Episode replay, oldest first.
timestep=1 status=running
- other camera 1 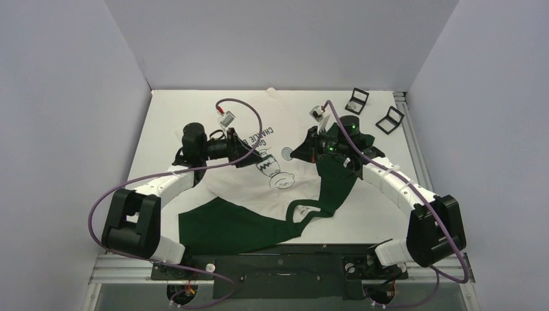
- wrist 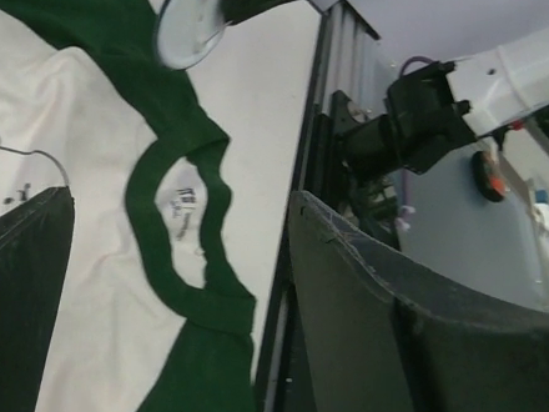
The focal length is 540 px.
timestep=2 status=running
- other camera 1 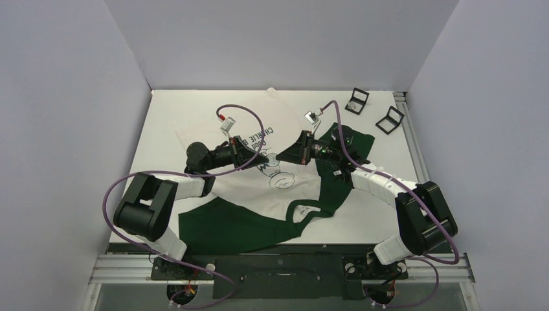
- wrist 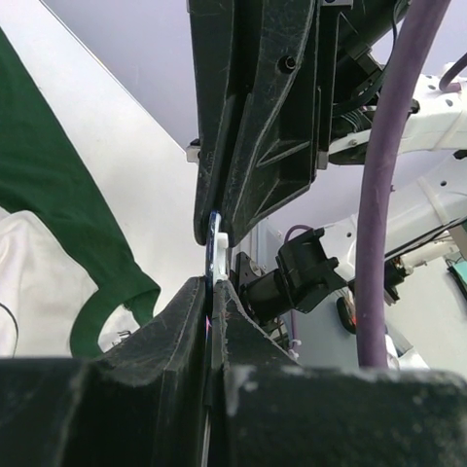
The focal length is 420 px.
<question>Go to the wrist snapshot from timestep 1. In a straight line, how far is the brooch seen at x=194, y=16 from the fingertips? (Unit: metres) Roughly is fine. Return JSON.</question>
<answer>{"answer_m": 0.08}</answer>
